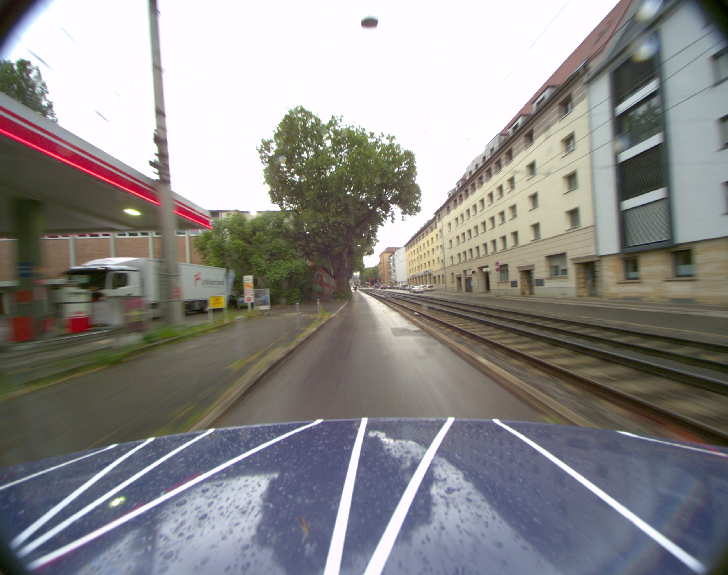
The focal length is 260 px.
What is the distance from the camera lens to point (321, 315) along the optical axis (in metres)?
12.8

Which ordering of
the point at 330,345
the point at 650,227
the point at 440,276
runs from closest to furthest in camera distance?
the point at 330,345, the point at 650,227, the point at 440,276

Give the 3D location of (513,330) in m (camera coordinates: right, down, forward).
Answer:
(5.64, 1.54, 9.71)

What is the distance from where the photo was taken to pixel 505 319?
1319 centimetres

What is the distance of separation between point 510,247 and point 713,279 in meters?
16.4

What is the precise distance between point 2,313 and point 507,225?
53.7 m

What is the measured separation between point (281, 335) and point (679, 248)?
20.8 meters

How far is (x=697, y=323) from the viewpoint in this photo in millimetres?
10374

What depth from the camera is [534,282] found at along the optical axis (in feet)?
82.0

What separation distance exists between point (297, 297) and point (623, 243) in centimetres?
2409

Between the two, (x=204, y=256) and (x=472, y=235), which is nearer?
(x=204, y=256)

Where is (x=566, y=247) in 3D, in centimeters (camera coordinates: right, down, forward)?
(1651, -349, 2105)

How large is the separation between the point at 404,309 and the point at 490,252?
19521 mm

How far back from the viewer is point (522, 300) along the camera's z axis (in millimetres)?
23352

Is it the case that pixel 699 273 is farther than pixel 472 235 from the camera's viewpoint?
No

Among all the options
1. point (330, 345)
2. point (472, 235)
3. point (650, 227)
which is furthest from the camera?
point (472, 235)

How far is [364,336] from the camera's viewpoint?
9008 mm

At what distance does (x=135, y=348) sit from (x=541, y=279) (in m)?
28.5

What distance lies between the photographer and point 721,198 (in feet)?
39.6

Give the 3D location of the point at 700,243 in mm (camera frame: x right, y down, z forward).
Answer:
(17024, -2363, 13008)

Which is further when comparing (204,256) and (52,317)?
(204,256)

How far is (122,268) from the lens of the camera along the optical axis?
13.2 meters

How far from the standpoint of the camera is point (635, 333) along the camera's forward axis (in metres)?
8.29
